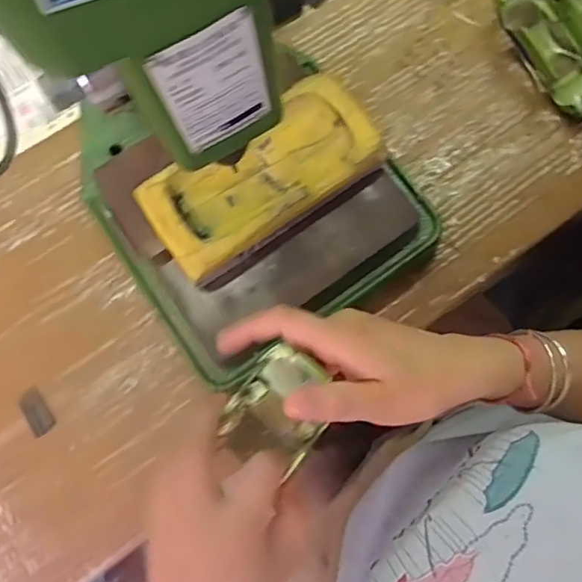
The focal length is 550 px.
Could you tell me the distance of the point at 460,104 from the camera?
18.22 inches

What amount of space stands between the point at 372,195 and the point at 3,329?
0.307m

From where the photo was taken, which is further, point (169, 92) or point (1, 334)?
point (1, 334)

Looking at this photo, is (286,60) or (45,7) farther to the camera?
(286,60)

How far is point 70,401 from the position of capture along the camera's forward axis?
431mm

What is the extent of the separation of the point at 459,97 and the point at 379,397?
0.302 meters

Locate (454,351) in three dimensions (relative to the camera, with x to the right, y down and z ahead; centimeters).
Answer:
(10.2, 3.7, 33.8)

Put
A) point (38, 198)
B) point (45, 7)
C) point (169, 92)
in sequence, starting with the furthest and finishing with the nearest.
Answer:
point (38, 198) > point (169, 92) > point (45, 7)

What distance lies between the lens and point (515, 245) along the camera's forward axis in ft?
1.424

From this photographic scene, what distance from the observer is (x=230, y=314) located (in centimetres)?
39.2

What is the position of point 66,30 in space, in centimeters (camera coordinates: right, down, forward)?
(-5.8, -6.8, 14.4)

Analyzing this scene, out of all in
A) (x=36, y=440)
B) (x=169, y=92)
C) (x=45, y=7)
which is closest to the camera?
(x=45, y=7)

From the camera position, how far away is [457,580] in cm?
28.6

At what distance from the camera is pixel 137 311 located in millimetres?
440

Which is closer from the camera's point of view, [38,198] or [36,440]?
[36,440]

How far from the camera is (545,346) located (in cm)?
36.2

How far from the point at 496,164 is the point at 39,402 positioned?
0.407m

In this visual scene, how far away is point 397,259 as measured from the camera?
40.7 centimetres

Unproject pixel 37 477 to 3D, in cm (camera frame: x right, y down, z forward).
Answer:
(-18.3, 13.5, 42.3)

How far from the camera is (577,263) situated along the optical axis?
121.0 cm

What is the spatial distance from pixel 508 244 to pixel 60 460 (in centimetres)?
38.1

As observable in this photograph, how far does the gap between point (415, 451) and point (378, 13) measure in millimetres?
388

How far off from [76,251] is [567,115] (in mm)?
423
